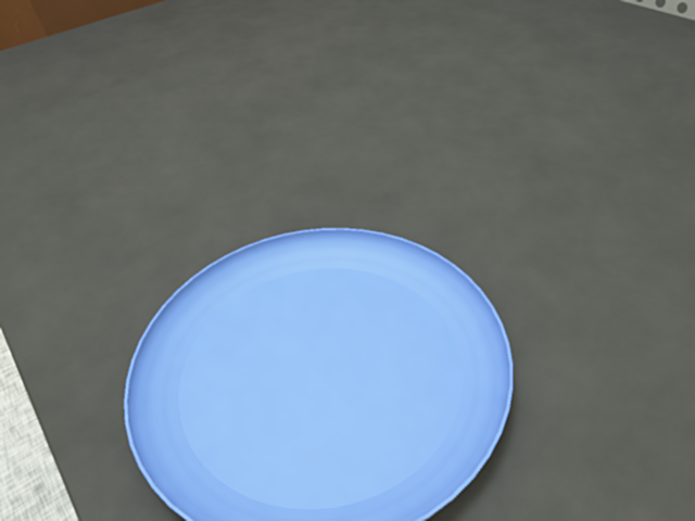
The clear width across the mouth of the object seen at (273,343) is 224 mm.
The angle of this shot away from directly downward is 46 deg.
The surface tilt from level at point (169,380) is 17 deg.
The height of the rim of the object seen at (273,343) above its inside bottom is 16 mm.
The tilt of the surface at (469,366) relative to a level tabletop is 16 deg.
